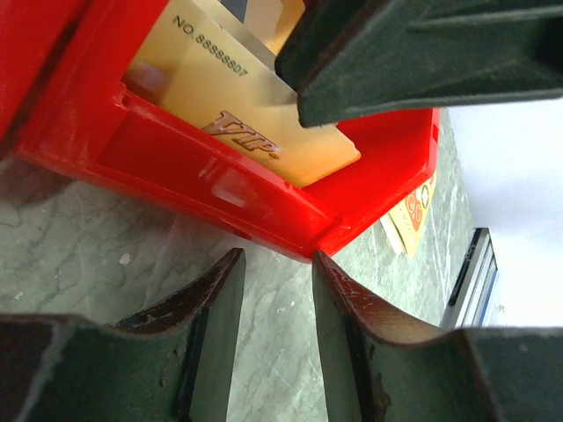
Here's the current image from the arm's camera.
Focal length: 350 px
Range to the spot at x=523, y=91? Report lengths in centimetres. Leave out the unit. 9.5
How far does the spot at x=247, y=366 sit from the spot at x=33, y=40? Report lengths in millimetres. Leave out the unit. 148
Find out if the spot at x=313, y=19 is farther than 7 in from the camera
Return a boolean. false
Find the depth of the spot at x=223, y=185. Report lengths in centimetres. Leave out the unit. 10.7
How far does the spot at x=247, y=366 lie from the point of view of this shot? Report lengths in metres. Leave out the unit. 0.164
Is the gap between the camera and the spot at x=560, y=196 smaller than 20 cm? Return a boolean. false
